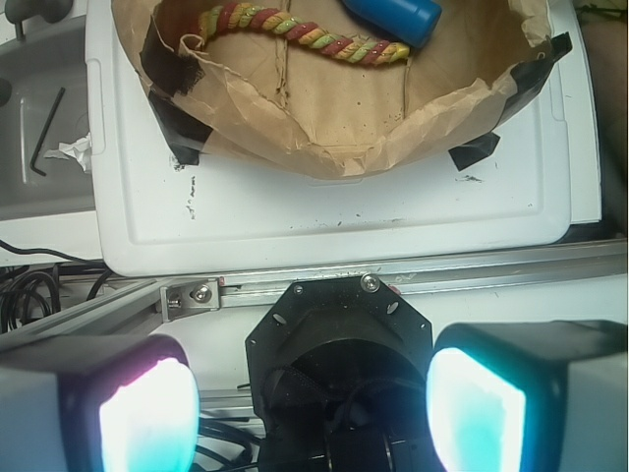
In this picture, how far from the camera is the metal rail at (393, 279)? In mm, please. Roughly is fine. 292 mm
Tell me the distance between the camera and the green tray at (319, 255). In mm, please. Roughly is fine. green tray not visible
